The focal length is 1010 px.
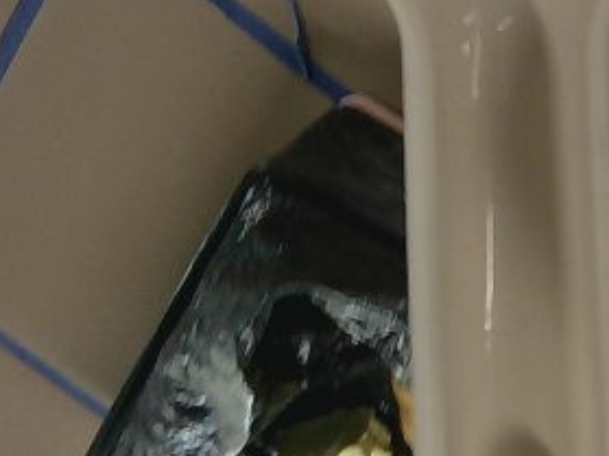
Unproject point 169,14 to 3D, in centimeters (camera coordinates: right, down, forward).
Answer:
(-5.6, -9.0, 43.4)

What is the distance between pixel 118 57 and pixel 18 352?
0.169 meters

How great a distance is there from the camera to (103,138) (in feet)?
1.532

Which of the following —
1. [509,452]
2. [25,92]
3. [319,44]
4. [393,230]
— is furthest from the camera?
[25,92]

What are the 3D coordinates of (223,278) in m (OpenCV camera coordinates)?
(-0.029, 0.019, 0.382)

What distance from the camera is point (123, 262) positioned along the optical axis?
1.605 ft

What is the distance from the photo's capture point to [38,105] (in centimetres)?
47.0

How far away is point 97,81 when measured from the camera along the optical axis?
0.457 m

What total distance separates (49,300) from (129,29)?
146 mm

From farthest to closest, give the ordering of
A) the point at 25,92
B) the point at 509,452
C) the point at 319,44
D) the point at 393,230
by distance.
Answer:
1. the point at 25,92
2. the point at 319,44
3. the point at 393,230
4. the point at 509,452

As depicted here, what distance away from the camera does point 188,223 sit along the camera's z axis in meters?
0.470

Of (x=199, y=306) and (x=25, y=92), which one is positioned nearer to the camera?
(x=199, y=306)

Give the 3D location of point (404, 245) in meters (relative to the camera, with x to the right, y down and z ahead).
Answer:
(0.037, 0.006, 0.368)

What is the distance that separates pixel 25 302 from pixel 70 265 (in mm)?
35

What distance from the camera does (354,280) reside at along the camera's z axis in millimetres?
367

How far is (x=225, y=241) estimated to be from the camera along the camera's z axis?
38.4cm

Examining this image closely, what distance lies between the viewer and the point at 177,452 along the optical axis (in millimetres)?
421

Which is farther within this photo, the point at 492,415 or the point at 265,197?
the point at 265,197

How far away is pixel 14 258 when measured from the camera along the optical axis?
1.663 feet

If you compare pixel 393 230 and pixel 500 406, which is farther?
pixel 393 230

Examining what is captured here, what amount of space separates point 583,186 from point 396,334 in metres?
0.228

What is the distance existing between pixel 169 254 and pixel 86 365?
82 mm

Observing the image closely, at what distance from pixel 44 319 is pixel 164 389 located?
13.1 centimetres
